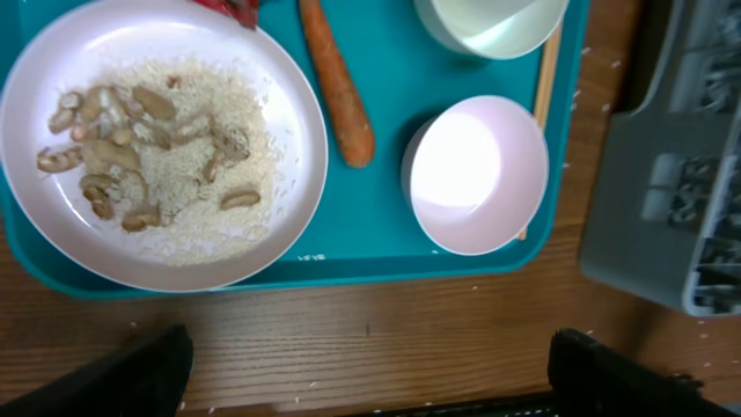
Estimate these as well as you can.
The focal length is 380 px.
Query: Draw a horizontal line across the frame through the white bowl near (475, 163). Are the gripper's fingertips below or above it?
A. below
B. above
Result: A
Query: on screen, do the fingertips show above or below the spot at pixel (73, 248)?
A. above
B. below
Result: B
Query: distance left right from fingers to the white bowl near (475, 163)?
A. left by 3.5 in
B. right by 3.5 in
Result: B
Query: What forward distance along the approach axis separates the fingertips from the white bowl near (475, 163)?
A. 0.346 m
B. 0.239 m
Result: B
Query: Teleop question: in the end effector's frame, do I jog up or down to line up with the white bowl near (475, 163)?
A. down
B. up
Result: A
